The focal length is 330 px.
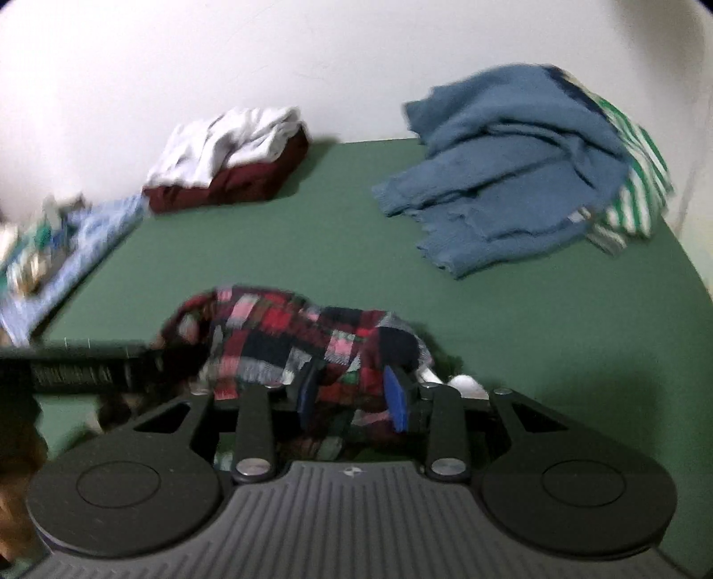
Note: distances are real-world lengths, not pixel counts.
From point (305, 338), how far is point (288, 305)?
0.024 m

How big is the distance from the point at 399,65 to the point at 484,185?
10.84 inches

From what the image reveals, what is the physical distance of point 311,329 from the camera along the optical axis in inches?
6.57

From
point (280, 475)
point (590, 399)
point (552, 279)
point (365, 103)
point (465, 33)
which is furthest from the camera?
point (365, 103)

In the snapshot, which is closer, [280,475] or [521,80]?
[280,475]

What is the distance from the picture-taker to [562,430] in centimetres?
6.5

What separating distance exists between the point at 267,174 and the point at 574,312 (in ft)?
1.215

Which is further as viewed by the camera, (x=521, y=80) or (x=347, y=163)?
(x=347, y=163)

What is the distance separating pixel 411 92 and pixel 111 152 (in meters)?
0.751

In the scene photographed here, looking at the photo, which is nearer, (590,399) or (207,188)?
(590,399)

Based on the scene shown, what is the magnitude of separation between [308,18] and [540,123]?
1.275 feet

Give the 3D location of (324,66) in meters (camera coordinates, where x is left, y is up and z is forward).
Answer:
(0.045, 0.367, 0.446)

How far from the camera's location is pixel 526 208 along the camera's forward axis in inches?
10.63

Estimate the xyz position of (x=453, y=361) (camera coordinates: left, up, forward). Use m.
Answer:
(-0.065, -0.044, 0.204)

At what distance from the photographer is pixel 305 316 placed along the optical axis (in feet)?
0.564

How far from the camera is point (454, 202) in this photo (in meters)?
0.313

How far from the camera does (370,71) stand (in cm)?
44.0

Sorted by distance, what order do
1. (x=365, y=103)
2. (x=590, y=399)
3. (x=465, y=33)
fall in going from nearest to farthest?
(x=590, y=399) → (x=465, y=33) → (x=365, y=103)

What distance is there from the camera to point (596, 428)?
14.7 cm

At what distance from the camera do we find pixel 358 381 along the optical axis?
13.9 cm

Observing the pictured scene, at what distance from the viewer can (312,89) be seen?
0.479 metres

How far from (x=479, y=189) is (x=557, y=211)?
8.4cm

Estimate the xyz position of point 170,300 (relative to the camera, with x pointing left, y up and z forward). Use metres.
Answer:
(0.189, -0.008, 0.310)
